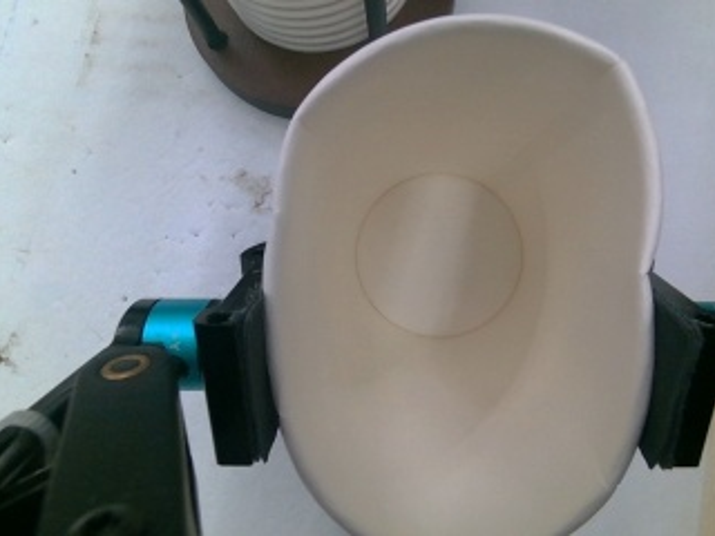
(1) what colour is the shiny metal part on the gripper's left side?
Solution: bright blue, a bit teal
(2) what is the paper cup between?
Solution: it's between the two jaws of the gripper.
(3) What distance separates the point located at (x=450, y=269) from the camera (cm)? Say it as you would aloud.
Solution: fourteen centimetres
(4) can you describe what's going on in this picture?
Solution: a robot gripper is squeezing a white paper cup from both sides, so its rim is bent out of round, and the cup looks empty inside. behind it is part of a white ridged object on a round brown base with dark posts. everything is over a white surface with a few scuffs and stains.
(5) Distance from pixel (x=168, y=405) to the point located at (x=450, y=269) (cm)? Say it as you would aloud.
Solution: nine centimetres
